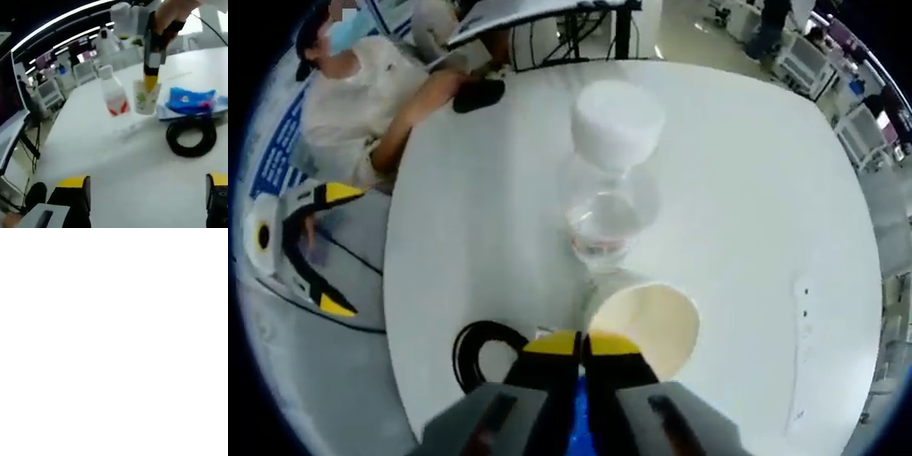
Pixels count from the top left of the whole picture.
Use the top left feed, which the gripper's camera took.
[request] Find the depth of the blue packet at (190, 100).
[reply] 31.1 cm
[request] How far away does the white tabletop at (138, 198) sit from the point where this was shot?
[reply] 19.1 cm
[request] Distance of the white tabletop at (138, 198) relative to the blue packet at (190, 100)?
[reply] 27.4 cm
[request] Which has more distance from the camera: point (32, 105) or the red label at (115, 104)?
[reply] point (32, 105)
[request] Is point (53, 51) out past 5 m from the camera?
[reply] no
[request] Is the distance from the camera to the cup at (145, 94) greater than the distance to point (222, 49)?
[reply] no
